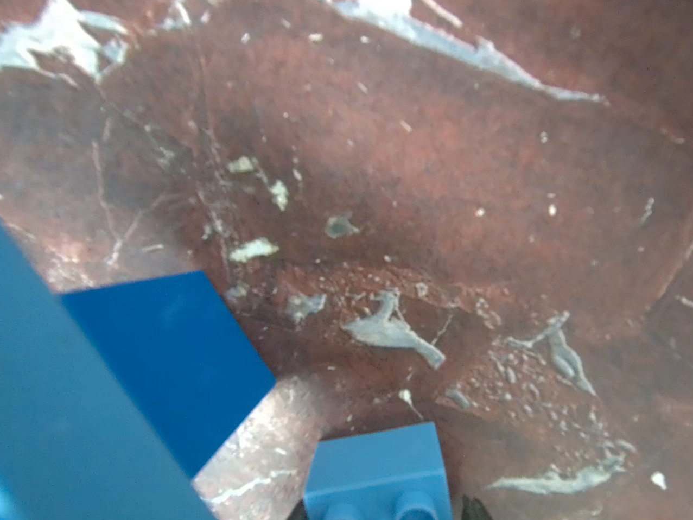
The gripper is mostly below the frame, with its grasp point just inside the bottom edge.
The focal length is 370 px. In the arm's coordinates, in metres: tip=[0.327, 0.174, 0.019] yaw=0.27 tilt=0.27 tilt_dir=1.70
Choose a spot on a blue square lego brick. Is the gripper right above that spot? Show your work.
Blue square lego brick: at (379, 507)
Going straight down, the gripper lands at: (388, 517)
Gap right in the image ≈ -0.003 m
Gap up in the image ≈ 0.014 m
Image right, in the arm's axes = (cos(yaw), sin(yaw)) = (cos(0.27), sin(0.27)) = (0.964, 0.267)
Image up, in the arm's axes = (-sin(yaw), cos(yaw)) = (-0.267, 0.964)
Move = gap right · image right + gap up · image up = -0.003 · (0.964, 0.267) + 0.014 · (-0.267, 0.964) = (-0.007, 0.013) m
Goal = tip + move = (0.327, 0.174) + (-0.007, 0.013) = (0.320, 0.187) m
Distance to move = √((-0.007)² + 0.013²) = 0.015 m
Lined up (within 0.02 m)? 0.015 < 0.02, so yes
